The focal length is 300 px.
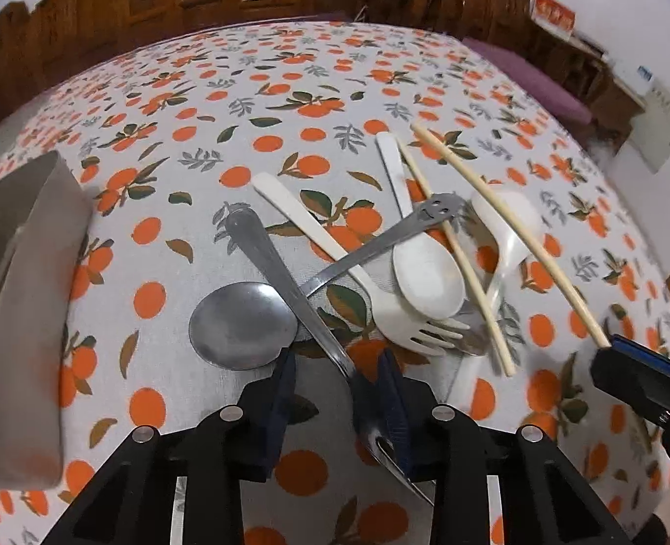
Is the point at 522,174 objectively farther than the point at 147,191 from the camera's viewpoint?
Yes

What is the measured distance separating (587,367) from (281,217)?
212mm

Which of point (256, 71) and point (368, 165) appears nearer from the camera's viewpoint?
point (368, 165)

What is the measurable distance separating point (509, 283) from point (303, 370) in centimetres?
12.7

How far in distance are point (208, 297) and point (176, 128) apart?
0.173 meters

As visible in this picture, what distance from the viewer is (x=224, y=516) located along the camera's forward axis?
0.041 m

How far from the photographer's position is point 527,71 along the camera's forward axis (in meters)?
0.721

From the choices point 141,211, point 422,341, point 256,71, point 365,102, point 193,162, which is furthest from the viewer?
point 256,71

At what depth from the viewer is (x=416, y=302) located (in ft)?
0.444

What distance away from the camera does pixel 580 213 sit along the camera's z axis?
20.4cm

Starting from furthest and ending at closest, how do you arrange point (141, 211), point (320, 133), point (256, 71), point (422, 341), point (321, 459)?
point (256, 71)
point (320, 133)
point (141, 211)
point (422, 341)
point (321, 459)

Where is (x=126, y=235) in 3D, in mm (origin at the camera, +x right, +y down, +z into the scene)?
(-130, -24, 155)

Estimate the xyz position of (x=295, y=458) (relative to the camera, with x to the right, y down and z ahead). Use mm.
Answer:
(-16, 76, 107)

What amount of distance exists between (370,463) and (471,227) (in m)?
0.147

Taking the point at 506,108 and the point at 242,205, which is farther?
the point at 506,108

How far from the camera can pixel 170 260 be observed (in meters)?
0.149

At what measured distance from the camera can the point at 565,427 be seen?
114 mm

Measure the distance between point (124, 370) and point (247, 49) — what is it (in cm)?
41.1

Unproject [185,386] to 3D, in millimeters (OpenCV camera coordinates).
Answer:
(-68, 51, 117)

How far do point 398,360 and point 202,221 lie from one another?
13.2 centimetres

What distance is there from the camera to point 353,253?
0.507 ft

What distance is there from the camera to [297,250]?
158mm

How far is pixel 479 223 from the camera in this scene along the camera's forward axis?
178 millimetres
